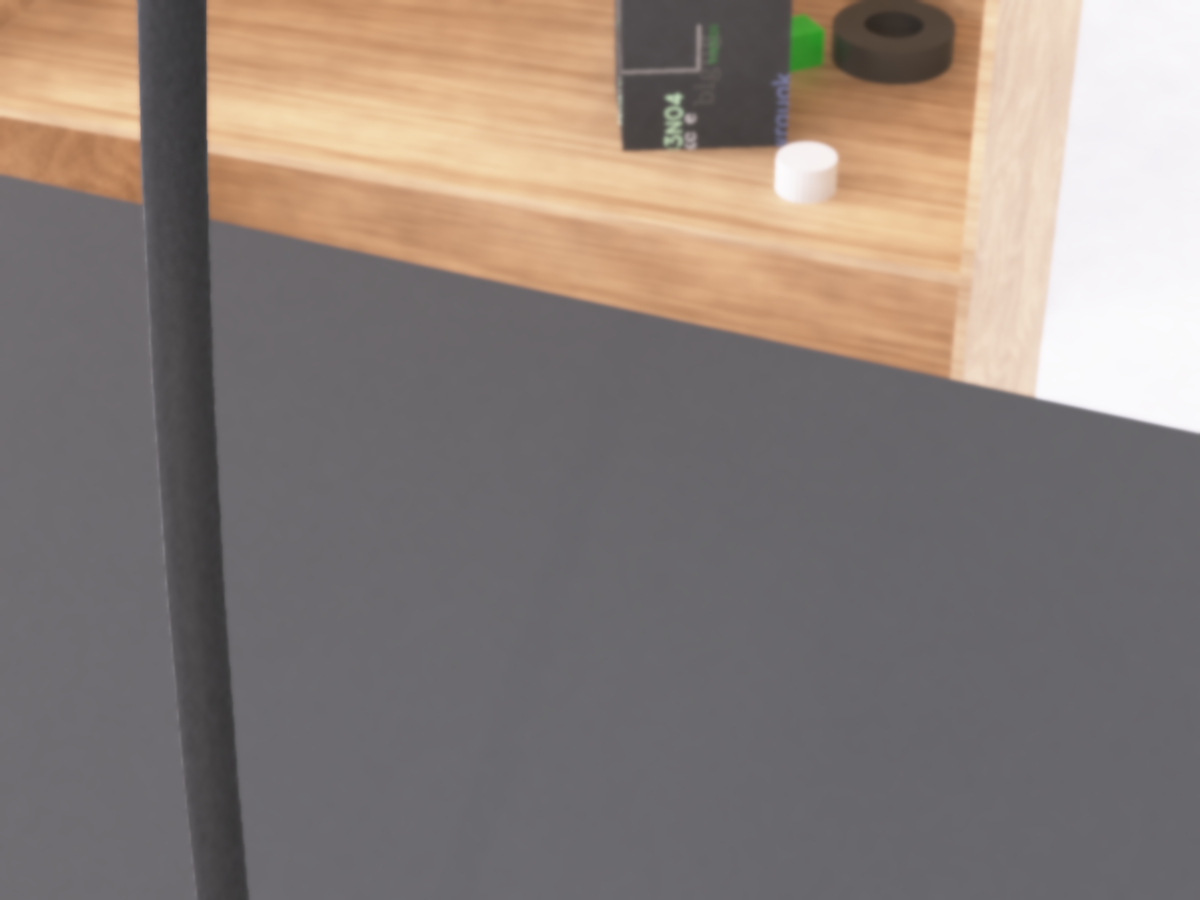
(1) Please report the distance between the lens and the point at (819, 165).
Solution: Approx. 115.0 cm.
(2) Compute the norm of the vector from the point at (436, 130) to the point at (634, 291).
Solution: Approx. 30.9 cm.
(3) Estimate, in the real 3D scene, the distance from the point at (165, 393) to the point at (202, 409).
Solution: Approx. 0.6 cm.
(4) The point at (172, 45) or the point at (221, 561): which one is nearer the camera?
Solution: The point at (172, 45).
